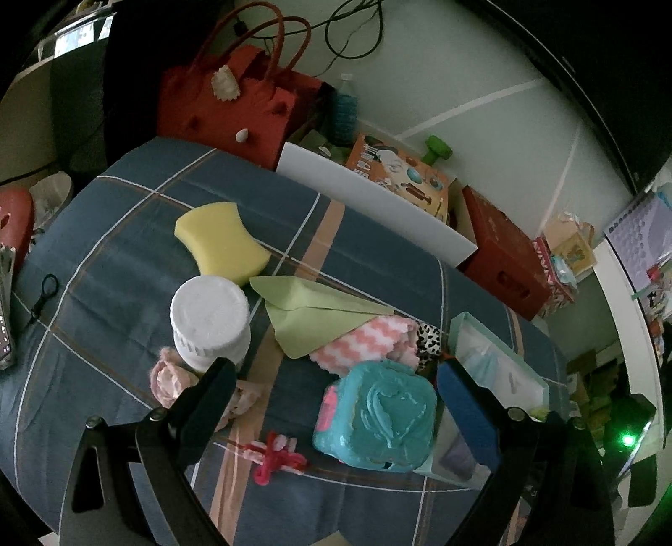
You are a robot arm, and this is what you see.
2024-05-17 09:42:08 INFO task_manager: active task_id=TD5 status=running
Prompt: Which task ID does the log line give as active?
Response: TD5

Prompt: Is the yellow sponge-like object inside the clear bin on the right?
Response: No, it isn't.

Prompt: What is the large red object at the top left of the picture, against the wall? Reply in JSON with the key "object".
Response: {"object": "handbag"}

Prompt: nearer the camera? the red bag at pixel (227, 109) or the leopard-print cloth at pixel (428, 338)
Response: The leopard-print cloth.

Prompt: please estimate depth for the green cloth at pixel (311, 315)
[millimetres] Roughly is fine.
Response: 235 millimeters.

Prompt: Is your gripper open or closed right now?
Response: Open.

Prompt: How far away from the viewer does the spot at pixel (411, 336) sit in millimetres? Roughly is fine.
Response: 219 millimeters.

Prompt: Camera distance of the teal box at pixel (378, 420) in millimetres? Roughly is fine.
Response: 154 millimeters.

